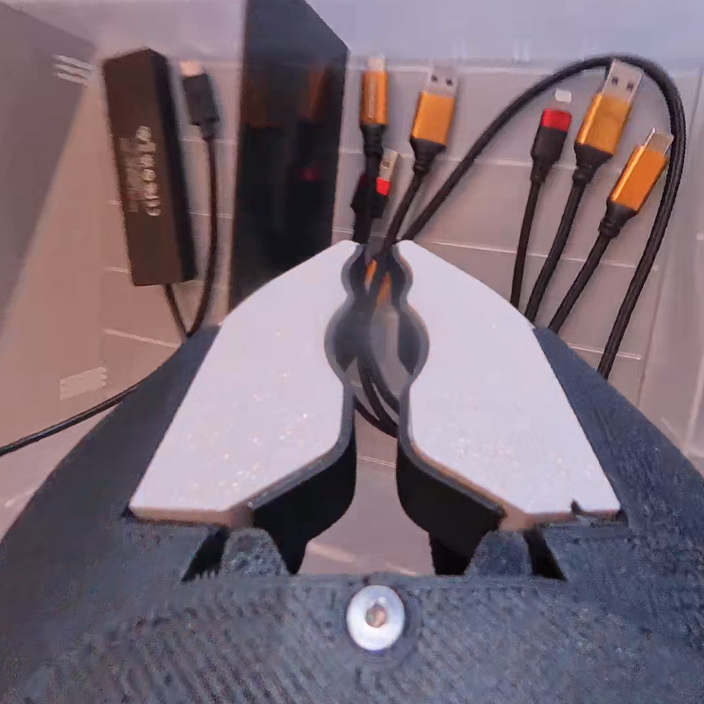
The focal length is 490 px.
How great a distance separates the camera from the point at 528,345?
90 millimetres

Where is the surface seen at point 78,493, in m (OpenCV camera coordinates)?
(-0.036, 0.018, 0.071)

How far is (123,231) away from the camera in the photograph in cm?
25.4

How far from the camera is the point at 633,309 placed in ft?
0.589

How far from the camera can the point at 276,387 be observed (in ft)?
0.277

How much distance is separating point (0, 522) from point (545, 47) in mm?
265

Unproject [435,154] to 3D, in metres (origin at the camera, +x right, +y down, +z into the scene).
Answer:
(0.034, -0.079, 0.182)

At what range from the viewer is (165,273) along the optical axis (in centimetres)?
23.5

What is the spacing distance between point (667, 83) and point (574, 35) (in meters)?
0.038

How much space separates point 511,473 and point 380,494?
0.170 metres

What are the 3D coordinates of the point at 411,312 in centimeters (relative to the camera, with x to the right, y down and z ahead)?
(1.3, -0.9, 9.9)

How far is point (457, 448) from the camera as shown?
7.4 centimetres

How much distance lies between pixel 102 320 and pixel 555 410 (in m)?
0.258

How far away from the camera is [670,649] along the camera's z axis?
5.1cm

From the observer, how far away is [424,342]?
9.2 cm

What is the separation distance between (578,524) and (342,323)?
2.10 inches

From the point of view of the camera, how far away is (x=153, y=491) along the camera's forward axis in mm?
71
